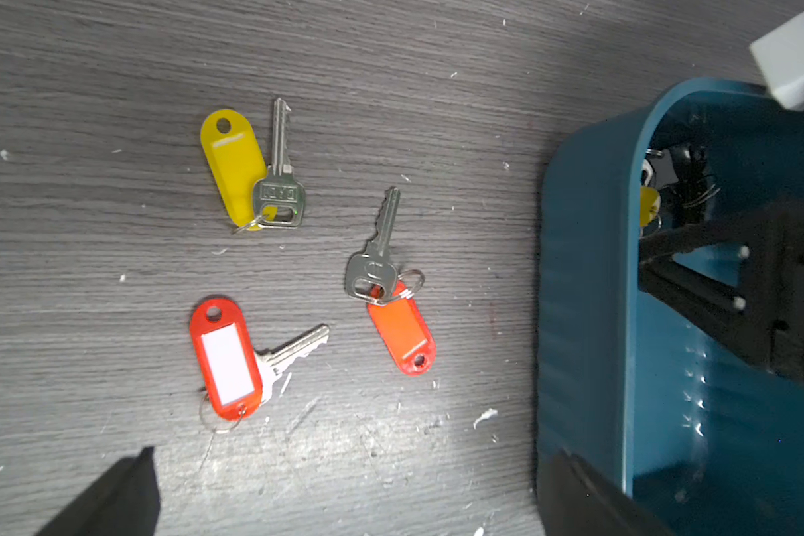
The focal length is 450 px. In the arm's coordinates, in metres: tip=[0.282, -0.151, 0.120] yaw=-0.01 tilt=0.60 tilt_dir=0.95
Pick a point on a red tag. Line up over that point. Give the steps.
Red tag: at (217, 325)
Going straight down, the gripper lands at: (252, 363)
Error right in the picture ~ -0.014 m
Error up in the picture ~ 0.017 m
Picture right, in the arm's axes = (cos(yaw), sin(yaw)) = (cos(-0.01), sin(-0.01)) = (1.000, -0.010)
Picture up, in the arm's axes = (-sin(yaw), cos(yaw)) = (0.010, 1.000)
Move = error right * picture right + error up * picture up = -0.014 * (1.000, -0.010) + 0.017 * (0.010, 1.000) = (-0.014, 0.017) m
New position = tip + move = (0.282, -0.151) + (-0.014, 0.017) = (0.268, -0.134) m
Length of the move = sqrt((-0.014)**2 + 0.017**2) = 0.022 m
Lined up already (within 0.02 m)? 0.022 >= 0.02, so no
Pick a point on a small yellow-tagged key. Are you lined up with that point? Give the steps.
Small yellow-tagged key: at (230, 145)
Going straight down, the gripper lands at: (252, 363)
Error right in the picture ~ -0.009 m
Error up in the picture ~ 0.087 m
Picture right, in the arm's axes = (cos(yaw), sin(yaw)) = (cos(-0.01), sin(-0.01)) = (1.000, -0.010)
Picture up, in the arm's axes = (-sin(yaw), cos(yaw)) = (0.010, 1.000)
Move = error right * picture right + error up * picture up = -0.009 * (1.000, -0.010) + 0.087 * (0.010, 1.000) = (-0.008, 0.087) m
New position = tip + move = (0.282, -0.151) + (-0.008, 0.087) = (0.274, -0.064) m
Length of the move = sqrt((-0.008)**2 + 0.087**2) = 0.087 m
Lined up (within 0.02 m)? 0.087 >= 0.02, so no
